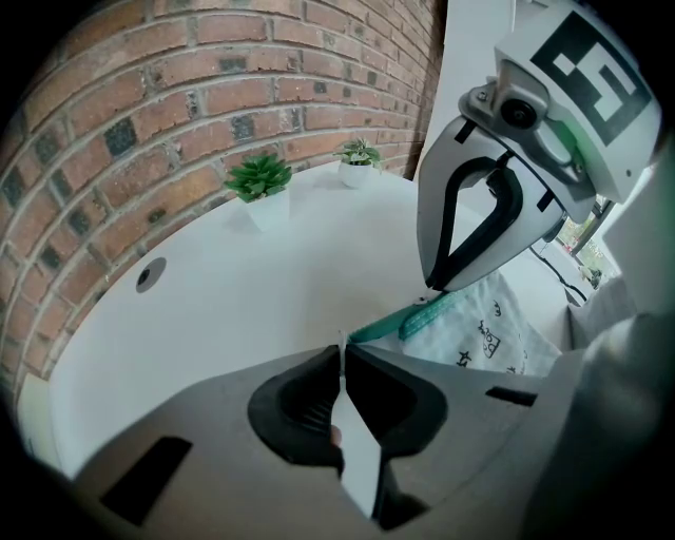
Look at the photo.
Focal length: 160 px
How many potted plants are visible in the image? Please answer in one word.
Two
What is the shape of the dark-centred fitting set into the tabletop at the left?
The fitting is round.
which one is more distant the point at pixel (370, 328) or pixel (344, 154)
Tell me briefly.
My answer is pixel (344, 154).
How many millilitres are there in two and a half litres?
2,500 millilitres
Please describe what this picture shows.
A wide-angle view shows robotic grippers at a white table, holding a patterned white fabric item with a green edge, with small green plants beside a brick wall.
